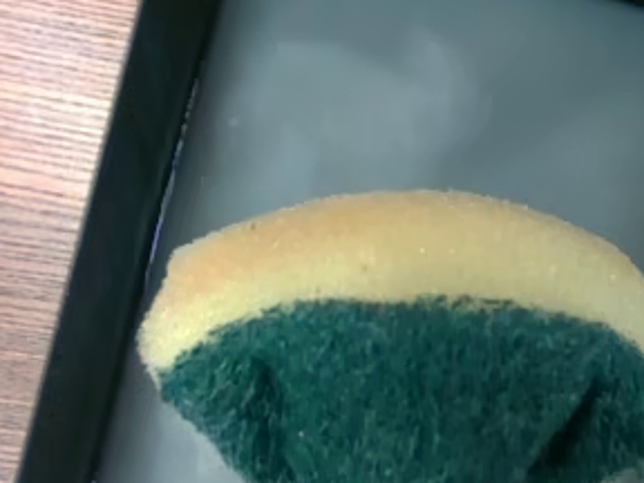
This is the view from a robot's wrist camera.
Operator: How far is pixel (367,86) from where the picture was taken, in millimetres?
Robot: 227
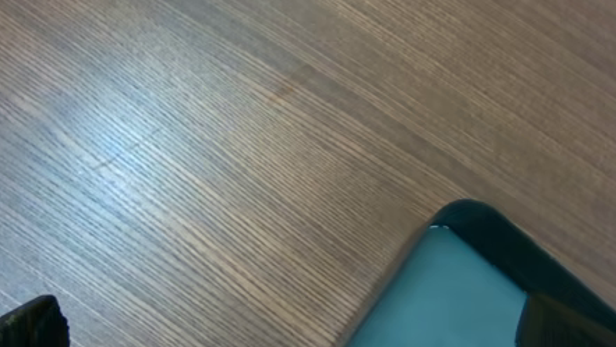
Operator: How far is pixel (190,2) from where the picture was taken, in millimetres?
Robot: 284
